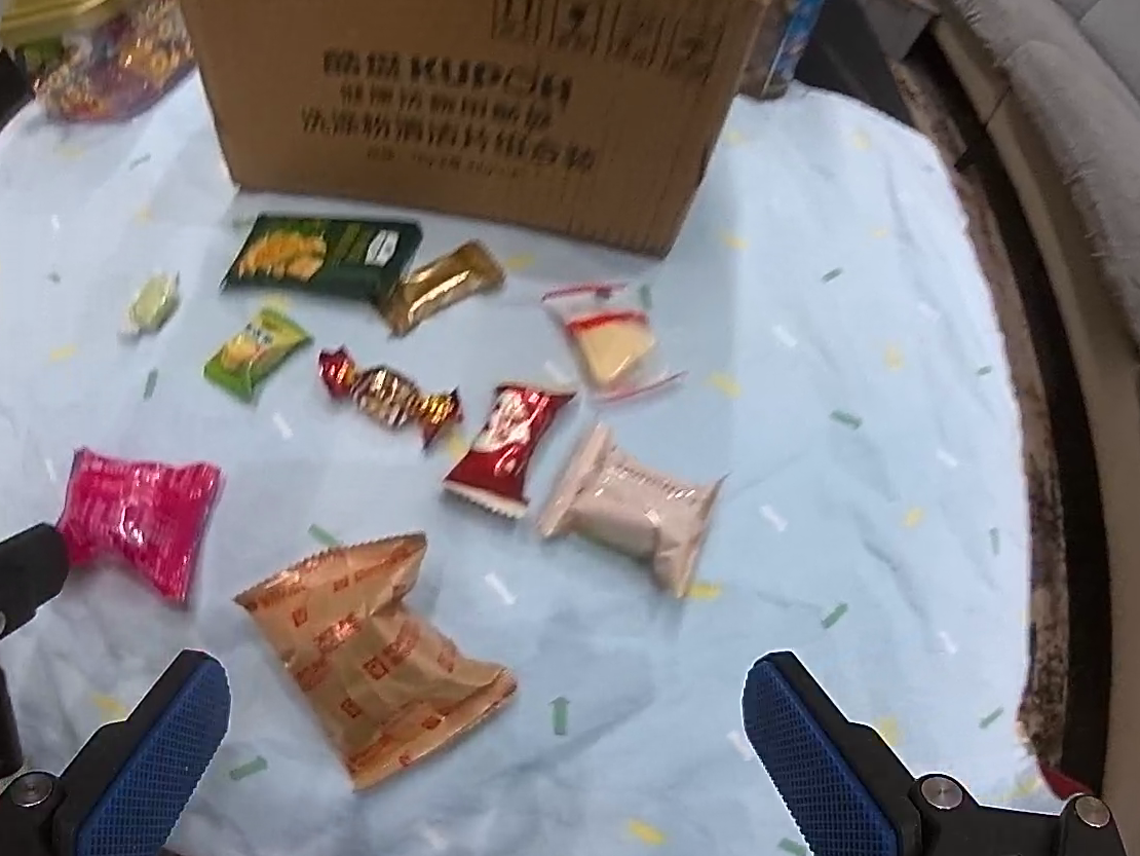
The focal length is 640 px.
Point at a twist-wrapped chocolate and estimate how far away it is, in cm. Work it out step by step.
Pixel: (383, 393)
Opposite edges: (319, 371), (449, 422)
Size in pixels = sqrt((449 - 319)^2 + (422 - 371)^2) = 140 px
Physical size: about 5.6 cm
Depth = focal length * physical size / size in pixels = 640 * 5.6 / 140 = 25.6 cm
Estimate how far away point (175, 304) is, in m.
0.274
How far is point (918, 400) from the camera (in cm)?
27.1
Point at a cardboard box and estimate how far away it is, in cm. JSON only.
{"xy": [508, 44], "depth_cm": 19.8}
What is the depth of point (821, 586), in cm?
23.4
